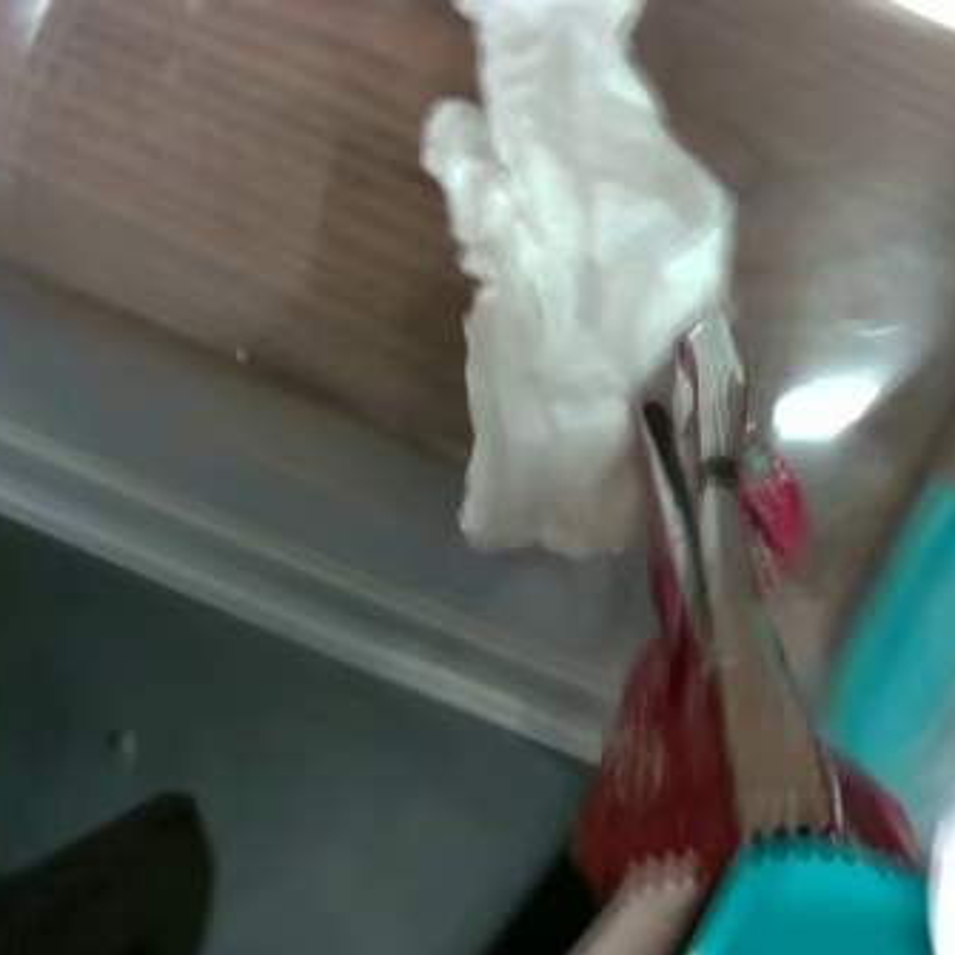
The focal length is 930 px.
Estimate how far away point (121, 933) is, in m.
0.077
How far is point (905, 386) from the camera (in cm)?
22.7
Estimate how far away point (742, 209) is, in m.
0.222
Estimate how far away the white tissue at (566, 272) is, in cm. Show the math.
Real size ≈ 4.9 cm
Edges: (479, 282), (728, 255)
Size in pixels = √((728 - 479)² + (282 - 255)²) = 250 px
Depth = focal length × real size / size in pixels = 930 × 4.9 / 250 = 18.2 cm
